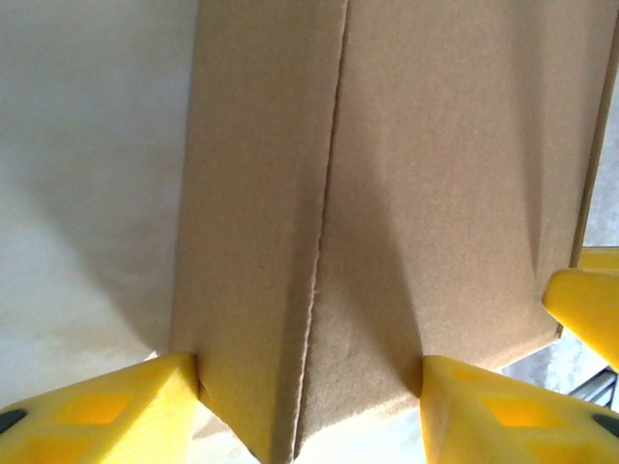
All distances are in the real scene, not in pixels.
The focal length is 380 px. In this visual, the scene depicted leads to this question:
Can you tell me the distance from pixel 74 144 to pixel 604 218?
1.473ft

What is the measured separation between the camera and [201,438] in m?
0.115

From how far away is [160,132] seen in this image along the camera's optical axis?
9.3cm

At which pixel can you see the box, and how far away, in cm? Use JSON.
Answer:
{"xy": [426, 174], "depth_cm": 8.5}

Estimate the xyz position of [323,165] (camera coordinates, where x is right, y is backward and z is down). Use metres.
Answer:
(0.004, -0.066, -0.012)

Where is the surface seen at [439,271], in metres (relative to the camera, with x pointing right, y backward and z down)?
(0.034, -0.094, 0.009)

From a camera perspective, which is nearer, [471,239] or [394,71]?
[394,71]

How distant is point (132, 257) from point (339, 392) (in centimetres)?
5.9

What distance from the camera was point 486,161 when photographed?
0.101 m

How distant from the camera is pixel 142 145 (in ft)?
0.299

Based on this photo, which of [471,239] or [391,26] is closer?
[391,26]

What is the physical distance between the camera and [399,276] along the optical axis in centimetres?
8.4

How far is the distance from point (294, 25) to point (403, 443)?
0.646 ft

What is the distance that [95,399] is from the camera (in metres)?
0.071

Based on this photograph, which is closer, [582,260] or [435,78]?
[435,78]

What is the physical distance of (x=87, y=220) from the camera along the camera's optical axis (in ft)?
0.283

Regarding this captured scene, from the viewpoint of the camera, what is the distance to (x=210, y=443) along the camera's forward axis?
11.7 cm
